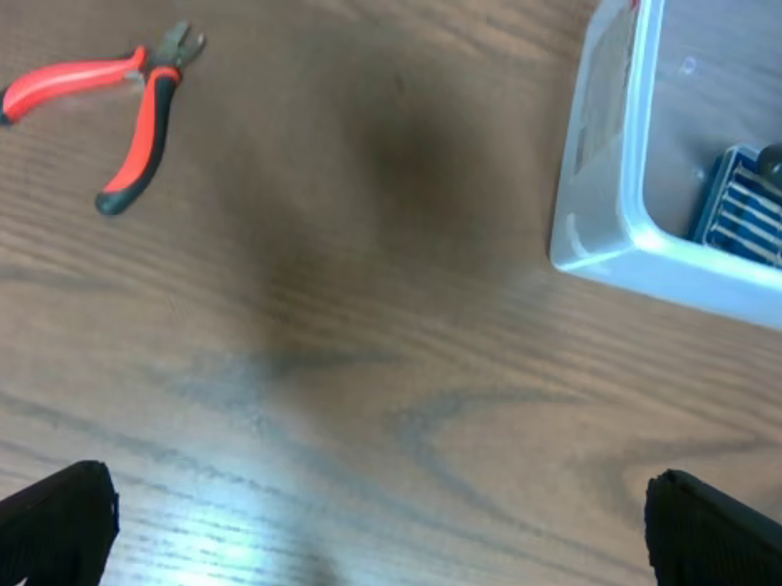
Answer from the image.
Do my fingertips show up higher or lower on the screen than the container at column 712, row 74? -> lower
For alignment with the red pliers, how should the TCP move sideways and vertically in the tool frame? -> left by 0.16 metres and up by 0.05 metres
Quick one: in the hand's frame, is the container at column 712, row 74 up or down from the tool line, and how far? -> up by 0.05 metres
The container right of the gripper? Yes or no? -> yes
